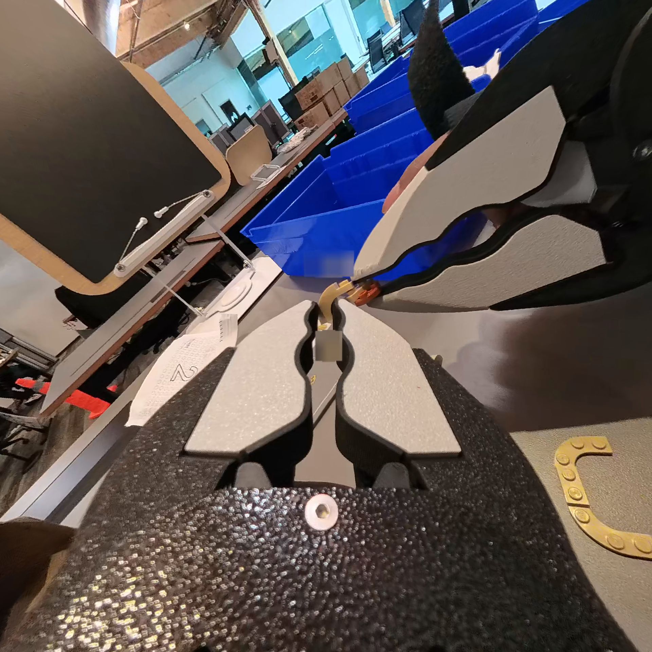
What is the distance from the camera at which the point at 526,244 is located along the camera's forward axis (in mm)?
106

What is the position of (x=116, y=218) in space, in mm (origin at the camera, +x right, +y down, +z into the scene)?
(-341, -175, 445)

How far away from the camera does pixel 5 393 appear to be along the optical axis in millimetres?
3993

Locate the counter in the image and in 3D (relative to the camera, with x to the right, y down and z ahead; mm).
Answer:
[582, 405], at (142, 44, 152)

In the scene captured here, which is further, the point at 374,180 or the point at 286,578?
the point at 374,180

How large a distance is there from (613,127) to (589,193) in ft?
0.079

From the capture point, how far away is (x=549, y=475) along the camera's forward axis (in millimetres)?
140

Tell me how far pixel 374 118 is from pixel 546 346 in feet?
1.997

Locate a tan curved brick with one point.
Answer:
(328, 296)

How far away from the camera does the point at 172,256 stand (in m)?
3.694

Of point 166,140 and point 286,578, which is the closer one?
point 286,578

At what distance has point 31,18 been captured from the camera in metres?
0.405

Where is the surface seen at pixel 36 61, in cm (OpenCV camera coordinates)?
(-42.7, -39.0, 40.4)

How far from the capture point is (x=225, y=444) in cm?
6.4

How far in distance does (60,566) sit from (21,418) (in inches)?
160.63

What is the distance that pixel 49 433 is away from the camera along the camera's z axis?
3.305 m

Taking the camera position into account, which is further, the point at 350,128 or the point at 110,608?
the point at 350,128

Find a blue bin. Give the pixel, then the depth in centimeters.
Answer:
[317, 225], 29.3 centimeters

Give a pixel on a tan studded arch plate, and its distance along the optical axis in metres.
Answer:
(578,494), 0.125 metres

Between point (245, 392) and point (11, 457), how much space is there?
545.0 cm

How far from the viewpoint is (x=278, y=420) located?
70mm
